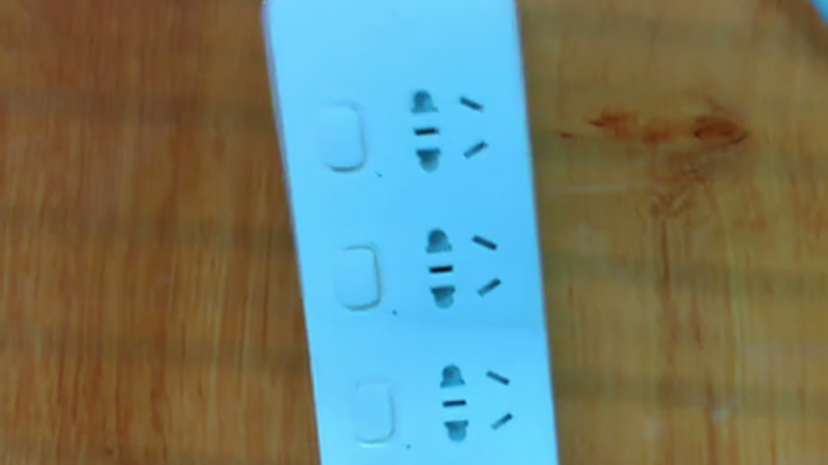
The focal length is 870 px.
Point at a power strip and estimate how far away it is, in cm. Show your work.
Pixel: (394, 35)
Opposite edges: (298, 263), (538, 240)
Size in the image = √((538 - 298)² + (263 - 240)²) = 241 px
True size ≈ 7.4 cm
Distance from the camera = focal length · true size / size in the image = 870 · 7.4 / 241 = 26.7 cm
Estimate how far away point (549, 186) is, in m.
0.295
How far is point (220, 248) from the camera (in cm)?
29.9
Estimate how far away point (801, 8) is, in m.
0.288
